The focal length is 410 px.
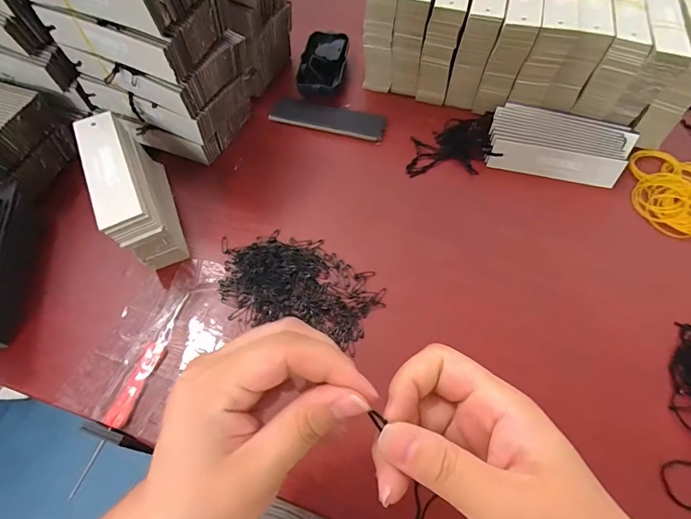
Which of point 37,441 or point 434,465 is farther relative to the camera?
point 37,441

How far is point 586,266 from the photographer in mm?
385

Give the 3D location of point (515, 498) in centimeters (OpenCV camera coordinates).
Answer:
(6.1, 8.5, 14.5)

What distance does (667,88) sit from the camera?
0.39 m

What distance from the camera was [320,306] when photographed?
346 millimetres

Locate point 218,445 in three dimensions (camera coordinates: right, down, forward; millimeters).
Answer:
(-50, 74, 161)

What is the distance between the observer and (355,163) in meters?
0.43

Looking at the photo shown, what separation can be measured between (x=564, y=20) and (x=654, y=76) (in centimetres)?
10.2

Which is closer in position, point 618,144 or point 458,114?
point 618,144

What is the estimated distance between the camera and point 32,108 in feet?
1.22

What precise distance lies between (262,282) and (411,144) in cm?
22.5

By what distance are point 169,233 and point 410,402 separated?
241mm

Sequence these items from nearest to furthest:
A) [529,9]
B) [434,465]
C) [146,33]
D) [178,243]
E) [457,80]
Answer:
[434,465] → [146,33] → [178,243] → [529,9] → [457,80]

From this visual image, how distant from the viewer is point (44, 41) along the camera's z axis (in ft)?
1.18

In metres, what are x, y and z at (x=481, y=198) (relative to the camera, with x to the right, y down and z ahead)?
(0.140, -0.063, 0.419)

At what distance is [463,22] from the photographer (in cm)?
40.6

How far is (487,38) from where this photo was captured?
408 millimetres

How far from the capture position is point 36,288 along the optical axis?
1.122 feet

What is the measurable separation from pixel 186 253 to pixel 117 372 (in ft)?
0.37

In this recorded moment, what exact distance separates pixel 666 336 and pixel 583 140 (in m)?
0.20

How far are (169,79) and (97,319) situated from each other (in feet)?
0.68

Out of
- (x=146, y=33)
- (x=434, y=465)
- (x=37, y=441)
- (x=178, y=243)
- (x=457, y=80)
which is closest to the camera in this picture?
(x=434, y=465)
